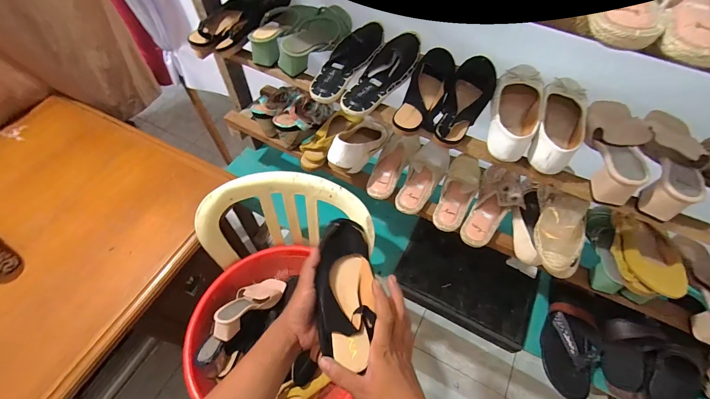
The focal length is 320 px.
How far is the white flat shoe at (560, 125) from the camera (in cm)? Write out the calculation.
Edge pixels: (573, 79), (547, 174)
True span parallel to the image plane ≈ 17.6 cm
Apparent span = √((573 - 547)² + (174 - 79)²) = 98 px
Depth = focal length · true span / apparent span = 320 · 17.6 / 98 = 57.5 cm
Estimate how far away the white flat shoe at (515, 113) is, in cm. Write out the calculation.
Edge pixels: (522, 64), (510, 162)
True span parallel to the image plane ≈ 18.4 cm
Apparent span = √((522 - 510)² + (162 - 64)²) = 99 px
Depth = focal length · true span / apparent span = 320 · 18.4 / 99 = 59.5 cm
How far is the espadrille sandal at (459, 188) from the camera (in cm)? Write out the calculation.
Edge pixels: (470, 156), (445, 231)
True span parallel to the image plane ≈ 19.1 cm
Apparent span = √((470 - 445)² + (231 - 156)²) = 79 px
Depth = focal length · true span / apparent span = 320 · 19.1 / 79 = 77.4 cm
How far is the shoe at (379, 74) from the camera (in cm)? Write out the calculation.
Edge pixels: (416, 35), (350, 114)
True span parallel to the image plane ≈ 20.5 cm
Apparent span = √((416 - 350)² + (114 - 35)²) = 103 px
Depth = focal length · true span / apparent span = 320 · 20.5 / 103 = 63.7 cm
